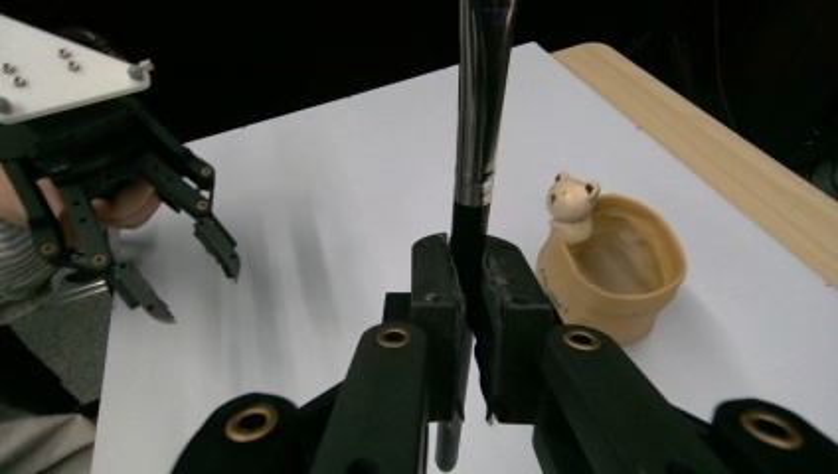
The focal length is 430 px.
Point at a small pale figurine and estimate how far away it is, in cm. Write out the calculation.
Location: (572, 196)
Edge pixels: (564, 239), (576, 181)
Apparent span = sqrt((576 - 564)^2 + (239 - 181)^2) = 59 px
Actual span: about 3.4 cm
Depth = focal length * actual span / apparent span = 430 * 3.4 / 59 = 24.8 cm
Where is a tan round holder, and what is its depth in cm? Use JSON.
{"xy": [611, 275], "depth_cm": 29.8}
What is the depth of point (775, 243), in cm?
32.3
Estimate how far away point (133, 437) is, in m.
0.28
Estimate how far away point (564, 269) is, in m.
0.25
